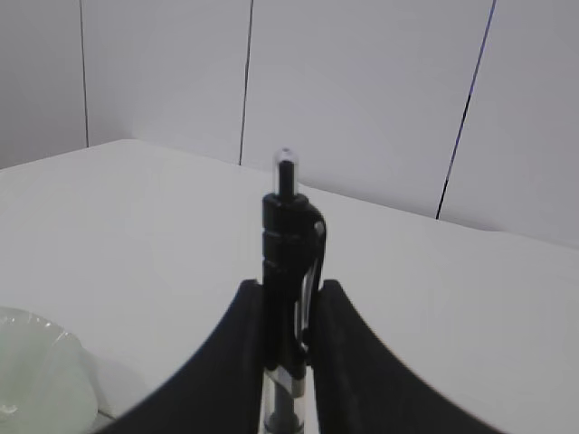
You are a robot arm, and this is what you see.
Is the surface at column 162, row 183 more distant from the camera than 30 cm?
A) No
B) Yes
B
Is the surface at column 87, row 132 more distant from the camera than 60 cm?
A) Yes
B) No
A
Is the surface at column 95, row 105 more distant from the camera than 130 cm?
A) No
B) Yes
A
